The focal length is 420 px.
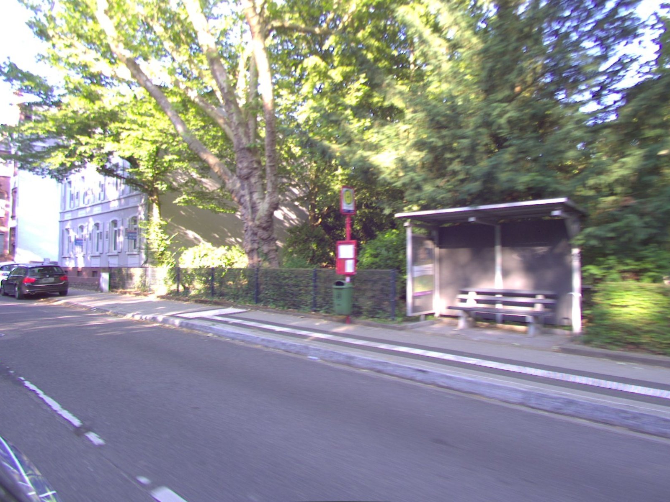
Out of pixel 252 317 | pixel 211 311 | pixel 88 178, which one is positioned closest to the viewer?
pixel 252 317

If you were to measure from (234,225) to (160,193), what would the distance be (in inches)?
195

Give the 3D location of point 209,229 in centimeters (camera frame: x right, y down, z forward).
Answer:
(-749, -128, 2517)

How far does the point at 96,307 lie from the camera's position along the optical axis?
13.9 meters

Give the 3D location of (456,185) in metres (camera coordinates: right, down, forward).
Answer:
(2.54, -1.33, 8.66)

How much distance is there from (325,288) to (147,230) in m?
13.2

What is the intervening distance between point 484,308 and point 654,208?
10.9 feet

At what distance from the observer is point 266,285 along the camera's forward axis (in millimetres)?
12225

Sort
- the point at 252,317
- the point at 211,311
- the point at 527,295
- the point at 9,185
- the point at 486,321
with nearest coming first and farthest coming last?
the point at 527,295 < the point at 486,321 < the point at 252,317 < the point at 211,311 < the point at 9,185

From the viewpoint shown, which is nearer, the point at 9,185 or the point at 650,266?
the point at 650,266

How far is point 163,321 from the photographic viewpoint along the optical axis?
10742mm

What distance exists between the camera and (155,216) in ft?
66.5

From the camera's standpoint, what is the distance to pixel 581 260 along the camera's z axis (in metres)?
7.63

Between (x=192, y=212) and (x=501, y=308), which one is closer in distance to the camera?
(x=501, y=308)

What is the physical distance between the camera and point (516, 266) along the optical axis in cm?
850

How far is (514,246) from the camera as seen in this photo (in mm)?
8530

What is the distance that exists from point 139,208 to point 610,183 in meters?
22.1

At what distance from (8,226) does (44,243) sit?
425 cm

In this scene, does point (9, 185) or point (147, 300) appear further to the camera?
point (9, 185)

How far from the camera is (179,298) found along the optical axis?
15.0 metres

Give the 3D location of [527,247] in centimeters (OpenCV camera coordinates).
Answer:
(389, -6, 834)

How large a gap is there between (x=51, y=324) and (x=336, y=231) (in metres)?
20.5

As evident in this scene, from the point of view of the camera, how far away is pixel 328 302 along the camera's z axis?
10.7m
